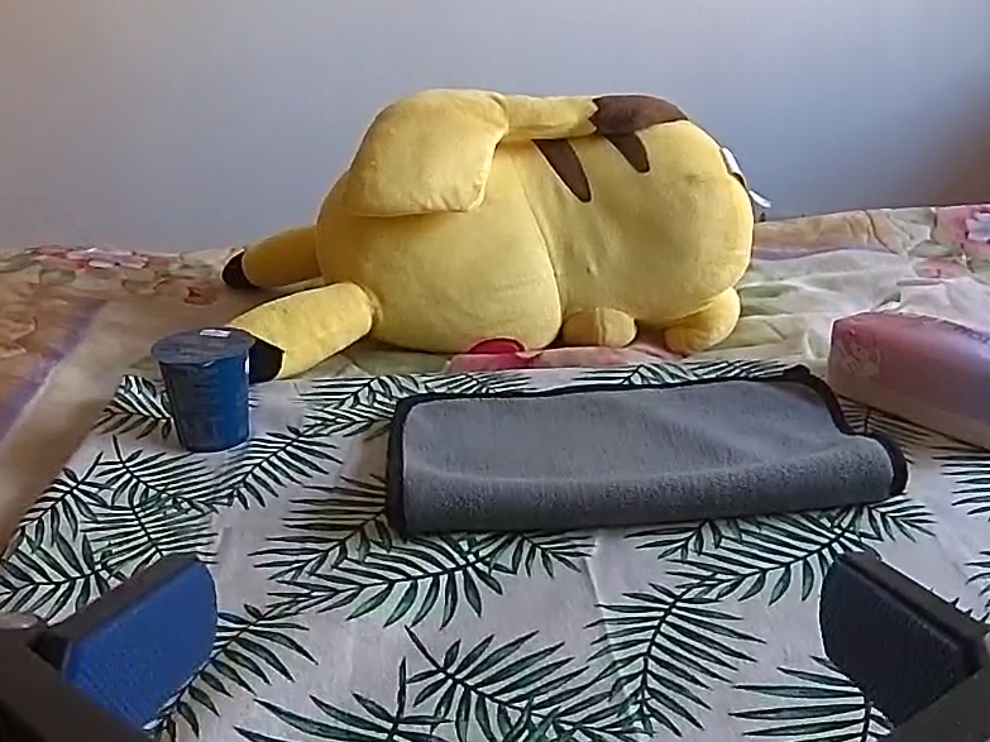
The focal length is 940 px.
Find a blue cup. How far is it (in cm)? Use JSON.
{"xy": [204, 387], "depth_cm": 55.4}
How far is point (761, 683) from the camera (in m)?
0.36
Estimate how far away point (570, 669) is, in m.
0.38
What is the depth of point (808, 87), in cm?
174.5
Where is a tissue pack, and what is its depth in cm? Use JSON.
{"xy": [947, 379], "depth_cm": 57.3}
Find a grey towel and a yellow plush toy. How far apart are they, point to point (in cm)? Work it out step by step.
Grey towel: at (629, 462), depth ~ 53.7 cm
Yellow plush toy: at (529, 253), depth ~ 76.6 cm
Gap in the image plane ~ 15.2 cm
Depth gap = 76.6 - 53.7 = 22.9 cm
Distance = sqrt(gap in the image plane**2 + depth gap**2) = sqrt(15.2**2 + 22.9**2) = 27.5 cm
